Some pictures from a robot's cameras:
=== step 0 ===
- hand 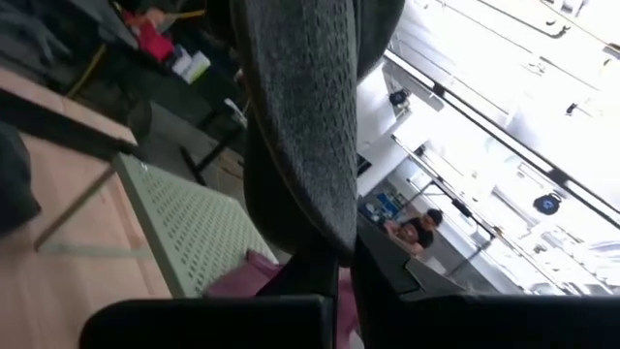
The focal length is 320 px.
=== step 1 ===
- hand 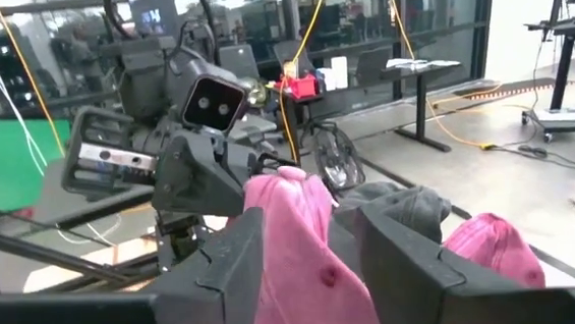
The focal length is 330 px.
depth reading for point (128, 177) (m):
0.24
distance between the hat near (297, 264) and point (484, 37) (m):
5.79
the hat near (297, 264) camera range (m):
0.14
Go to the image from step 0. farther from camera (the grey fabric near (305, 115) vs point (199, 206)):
point (199, 206)
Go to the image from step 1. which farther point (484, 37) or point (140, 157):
point (484, 37)
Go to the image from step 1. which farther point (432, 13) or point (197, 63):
point (432, 13)
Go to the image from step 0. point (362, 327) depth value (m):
0.08
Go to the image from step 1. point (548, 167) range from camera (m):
2.62
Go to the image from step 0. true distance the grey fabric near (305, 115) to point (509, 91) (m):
3.57
